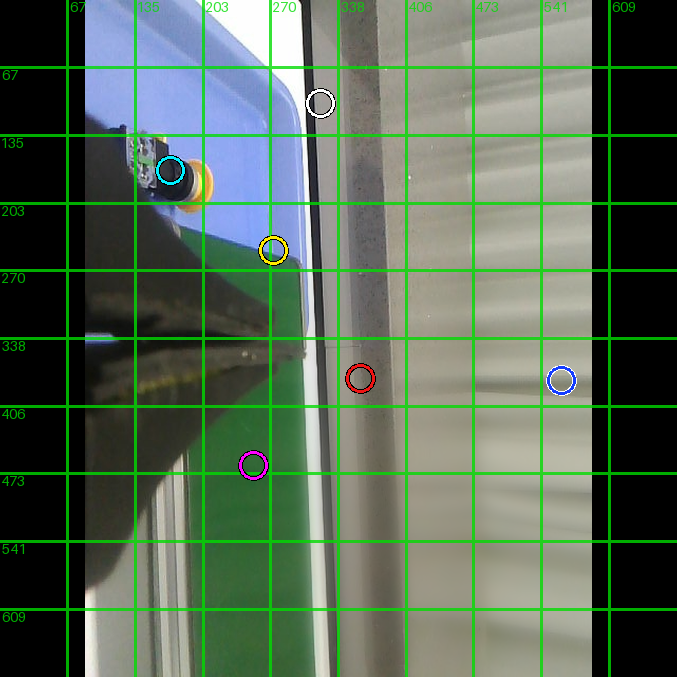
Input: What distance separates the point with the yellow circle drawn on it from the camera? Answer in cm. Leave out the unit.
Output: 50.8
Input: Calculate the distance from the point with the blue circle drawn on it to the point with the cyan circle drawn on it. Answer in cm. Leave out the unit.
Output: 85.0
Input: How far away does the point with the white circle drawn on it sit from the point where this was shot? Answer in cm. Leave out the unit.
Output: 59.5
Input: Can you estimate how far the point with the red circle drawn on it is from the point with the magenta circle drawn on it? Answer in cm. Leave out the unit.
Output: 23.6
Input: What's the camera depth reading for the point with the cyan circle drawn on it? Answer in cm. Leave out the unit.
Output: 35.1
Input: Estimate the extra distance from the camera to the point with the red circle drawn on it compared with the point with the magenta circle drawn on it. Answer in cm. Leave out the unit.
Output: 22.0
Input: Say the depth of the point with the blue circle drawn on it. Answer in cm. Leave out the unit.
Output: 100.1
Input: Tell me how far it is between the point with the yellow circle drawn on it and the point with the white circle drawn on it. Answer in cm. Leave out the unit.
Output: 20.4
